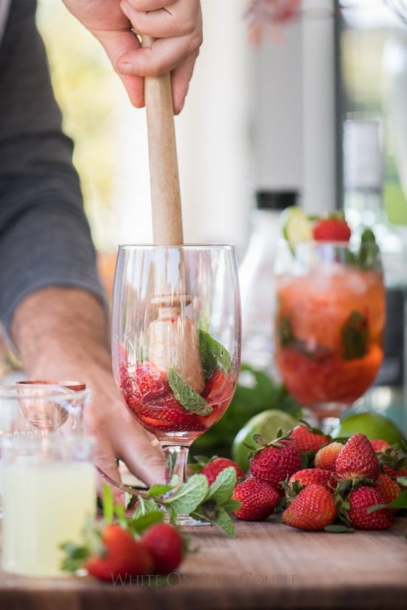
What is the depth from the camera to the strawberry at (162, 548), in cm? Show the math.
Opposite edges: (152, 525), (173, 572)
Real span across the view ≈ 2.8 cm
Span in the image = √((173 − 152)² + (572 − 525)²) = 51 px
Focal length ≈ 1650 px
Depth = focal length × real span / span in the image = 1650 × 2.8 / 51 = 90.6 cm
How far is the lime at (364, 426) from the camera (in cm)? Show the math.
Opposite edges: (338, 425), (402, 434)
Real span across the view ≈ 5.2 cm
Span in the image = √((402 − 338)² + (434 − 425)²) = 65 px
Depth = focal length × real span / span in the image = 1650 × 5.2 / 65 = 132.0 cm
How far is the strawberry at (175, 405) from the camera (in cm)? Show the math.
Opposite edges: (120, 390), (229, 399)
Real span across the view ≈ 7.0 cm
Span in the image = √((229 − 120)² + (399 − 390)²) = 109 px
Depth = focal length × real span / span in the image = 1650 × 7.0 / 109 = 106.0 cm
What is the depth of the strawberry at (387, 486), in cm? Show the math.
Opposite edges: (379, 475), (395, 499)
Real span across the view ≈ 1.9 cm
Span in the image = √((395 − 379)² + (499 − 475)²) = 29 px
Depth = focal length × real span / span in the image = 1650 × 1.9 / 29 = 108.1 cm
